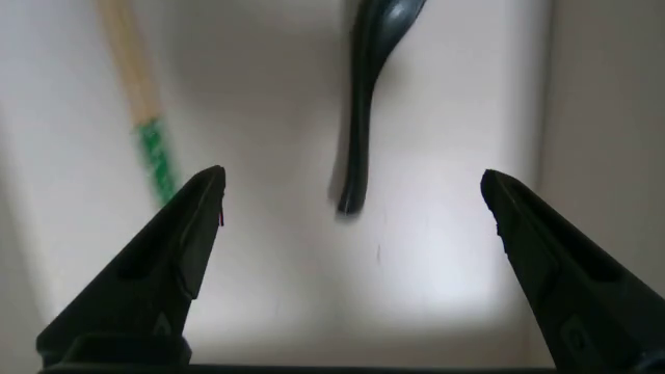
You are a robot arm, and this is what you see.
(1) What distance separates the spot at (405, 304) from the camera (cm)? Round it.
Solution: 25 cm
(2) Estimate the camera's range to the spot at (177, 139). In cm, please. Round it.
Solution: 20 cm
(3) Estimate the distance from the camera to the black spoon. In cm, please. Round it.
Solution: 20 cm
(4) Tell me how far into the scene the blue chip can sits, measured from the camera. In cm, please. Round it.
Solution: blue chip can not visible
